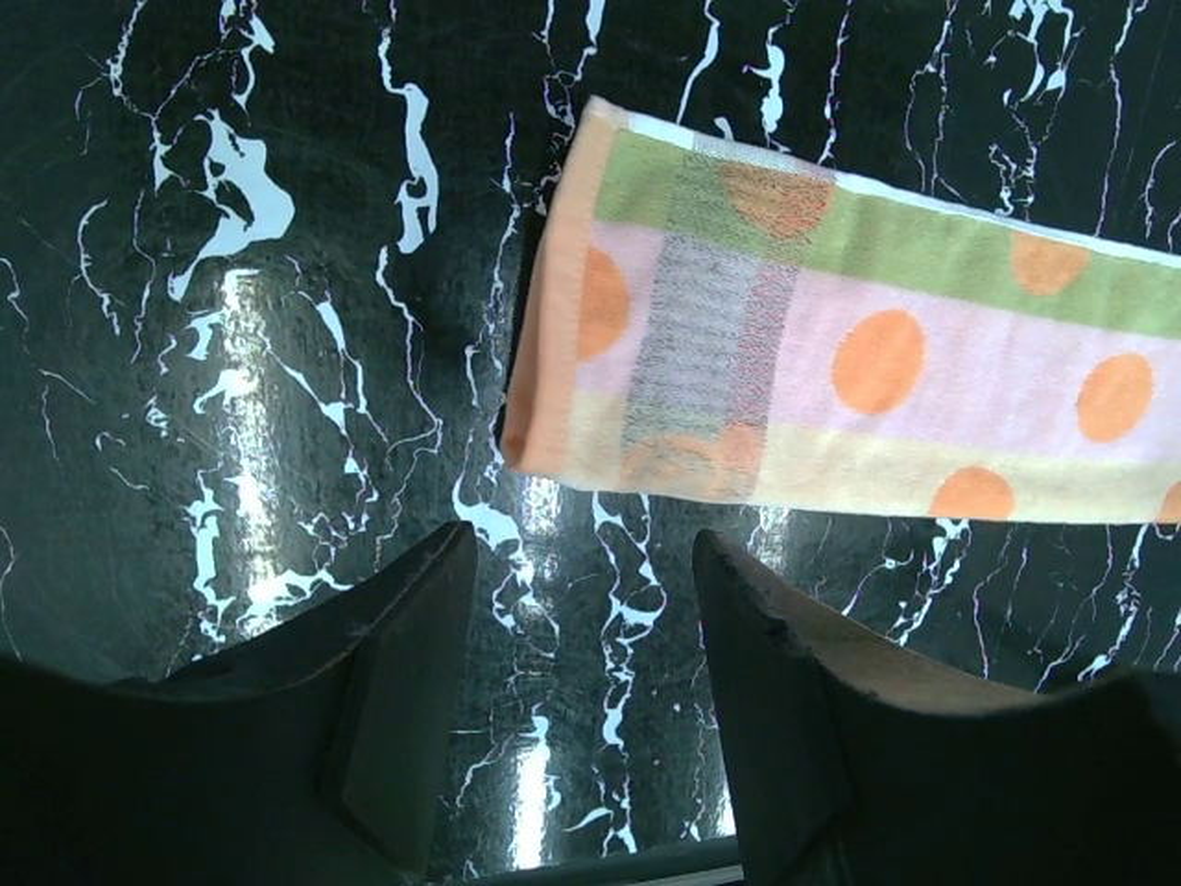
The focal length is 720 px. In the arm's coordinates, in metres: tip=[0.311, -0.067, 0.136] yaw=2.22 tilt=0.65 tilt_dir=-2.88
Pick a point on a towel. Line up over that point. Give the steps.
Towel: at (764, 327)
Where the gripper would land: (492, 412)
Gap right in the image ~ 0.098 m
Gap up in the image ~ 0.032 m
Image right, in the arm's axes = (cos(yaw), sin(yaw)) = (cos(2.22), sin(2.22)) = (-0.605, 0.797)
Image up, in the arm's axes = (-sin(yaw), cos(yaw)) = (-0.797, -0.605)
Move = gap right * image right + gap up * image up = 0.098 * (-0.605, 0.797) + 0.032 * (-0.797, -0.605) = (-0.085, 0.059) m
New position = tip + move = (0.311, -0.067) + (-0.085, 0.059) = (0.226, -0.008) m
Distance to move = sqrt((-0.085)**2 + 0.059**2) = 0.103 m
Lined up before moving (within 0.02 m)? 0.103 >= 0.02, so no
